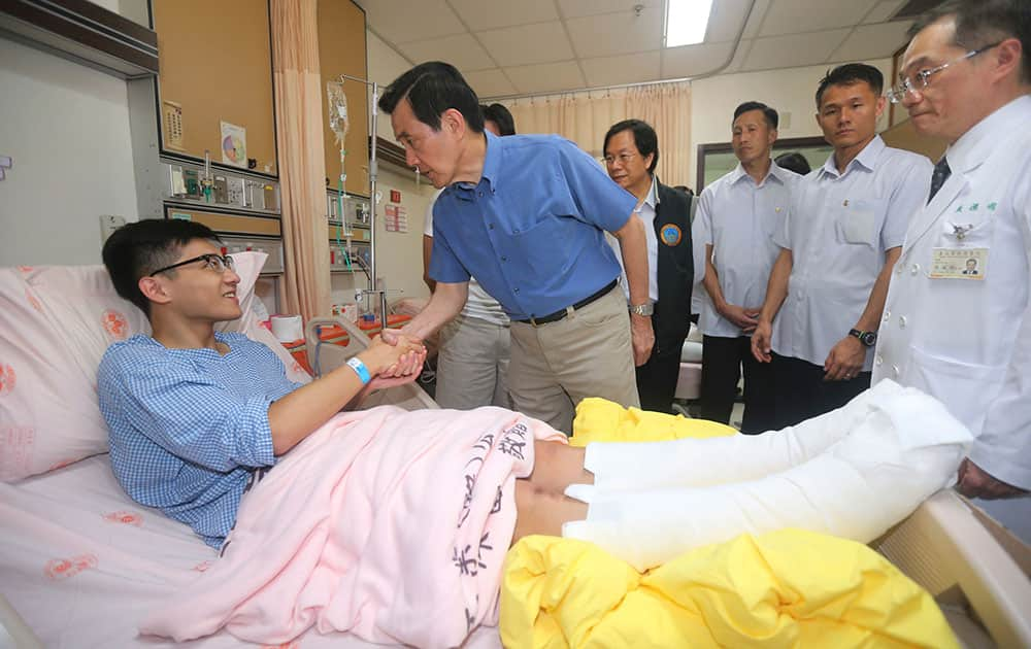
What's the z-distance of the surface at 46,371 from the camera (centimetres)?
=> ~127.1 cm
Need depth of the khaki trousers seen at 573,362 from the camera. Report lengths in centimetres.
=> ~163.6 cm
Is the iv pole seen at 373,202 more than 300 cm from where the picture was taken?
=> No
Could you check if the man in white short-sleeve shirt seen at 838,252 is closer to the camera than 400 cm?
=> Yes
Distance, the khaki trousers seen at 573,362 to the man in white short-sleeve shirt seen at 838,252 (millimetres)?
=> ~908 mm
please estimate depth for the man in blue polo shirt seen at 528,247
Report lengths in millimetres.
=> ~1554 mm
